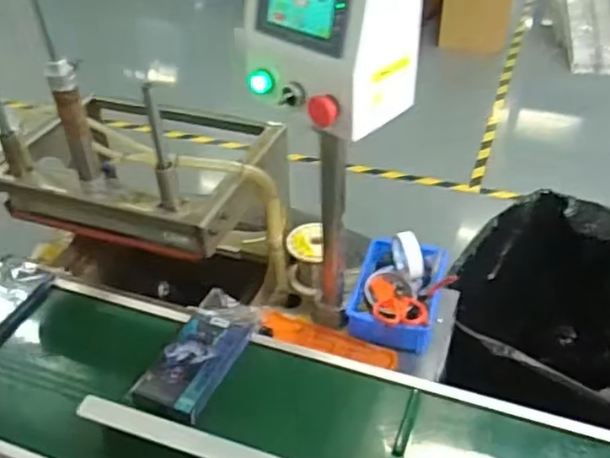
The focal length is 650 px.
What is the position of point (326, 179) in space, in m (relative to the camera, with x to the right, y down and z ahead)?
(0.030, -0.070, 0.915)

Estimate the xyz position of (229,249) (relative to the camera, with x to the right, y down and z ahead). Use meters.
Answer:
(-0.126, 0.034, 1.079)

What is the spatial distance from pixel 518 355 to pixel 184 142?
1.900m

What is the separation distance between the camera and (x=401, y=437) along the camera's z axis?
0.792 meters

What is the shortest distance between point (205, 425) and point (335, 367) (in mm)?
190

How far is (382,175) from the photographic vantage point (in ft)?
8.426

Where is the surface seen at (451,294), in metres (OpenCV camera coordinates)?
(0.254, 0.114, 1.120)

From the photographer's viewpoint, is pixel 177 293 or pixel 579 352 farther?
pixel 579 352

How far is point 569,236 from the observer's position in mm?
1493

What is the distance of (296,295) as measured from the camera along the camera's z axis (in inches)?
43.38

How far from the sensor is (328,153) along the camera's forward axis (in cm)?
88.3

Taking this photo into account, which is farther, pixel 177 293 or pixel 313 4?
pixel 177 293

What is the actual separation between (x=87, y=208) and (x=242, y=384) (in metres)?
0.329

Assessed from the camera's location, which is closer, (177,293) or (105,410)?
(105,410)

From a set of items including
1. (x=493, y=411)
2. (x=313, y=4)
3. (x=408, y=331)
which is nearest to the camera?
(x=313, y=4)

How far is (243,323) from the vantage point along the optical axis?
0.949 m

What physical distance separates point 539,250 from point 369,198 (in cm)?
115.0

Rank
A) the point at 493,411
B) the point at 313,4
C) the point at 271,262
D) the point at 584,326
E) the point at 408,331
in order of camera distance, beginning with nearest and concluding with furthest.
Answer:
the point at 313,4, the point at 493,411, the point at 408,331, the point at 271,262, the point at 584,326

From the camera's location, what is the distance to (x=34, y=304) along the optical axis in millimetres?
999

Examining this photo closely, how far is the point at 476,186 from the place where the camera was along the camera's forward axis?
2462 mm

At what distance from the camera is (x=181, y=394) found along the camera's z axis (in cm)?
83.8

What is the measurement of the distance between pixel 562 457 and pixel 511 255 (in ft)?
2.699

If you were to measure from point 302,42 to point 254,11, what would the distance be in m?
0.081
